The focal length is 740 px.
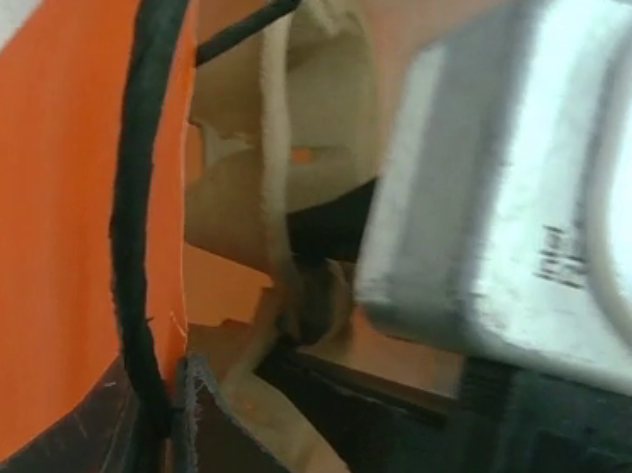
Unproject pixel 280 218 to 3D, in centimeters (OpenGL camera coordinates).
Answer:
(-1.1, 0.5, -21.0)

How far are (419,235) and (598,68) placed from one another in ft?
0.082

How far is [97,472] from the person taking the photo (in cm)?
8.0

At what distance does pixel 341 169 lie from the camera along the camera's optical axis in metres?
0.266

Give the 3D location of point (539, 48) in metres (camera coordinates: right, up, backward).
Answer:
(0.022, 0.019, -0.081)

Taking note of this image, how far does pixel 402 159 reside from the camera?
0.098 meters

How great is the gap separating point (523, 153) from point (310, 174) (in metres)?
0.185

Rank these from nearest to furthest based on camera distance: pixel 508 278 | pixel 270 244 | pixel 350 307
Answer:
pixel 508 278
pixel 270 244
pixel 350 307

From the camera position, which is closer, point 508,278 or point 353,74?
point 508,278

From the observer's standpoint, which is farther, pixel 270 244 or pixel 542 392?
pixel 270 244

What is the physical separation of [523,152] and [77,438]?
63 mm

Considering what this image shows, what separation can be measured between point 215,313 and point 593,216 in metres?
0.163

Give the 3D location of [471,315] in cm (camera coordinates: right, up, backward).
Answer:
(1.6, -0.8, -7.9)

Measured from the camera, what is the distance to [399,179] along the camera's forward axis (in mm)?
97

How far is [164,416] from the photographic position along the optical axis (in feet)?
0.367

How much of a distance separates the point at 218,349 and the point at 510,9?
0.150 meters

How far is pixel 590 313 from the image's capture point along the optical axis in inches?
3.23

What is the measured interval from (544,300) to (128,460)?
0.167ft

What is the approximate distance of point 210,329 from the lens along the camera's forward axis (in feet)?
0.716

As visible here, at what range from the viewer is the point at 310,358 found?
201mm

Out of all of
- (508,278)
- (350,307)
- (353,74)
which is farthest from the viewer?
(353,74)

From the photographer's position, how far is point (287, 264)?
0.701ft

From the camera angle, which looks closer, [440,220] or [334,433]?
[440,220]
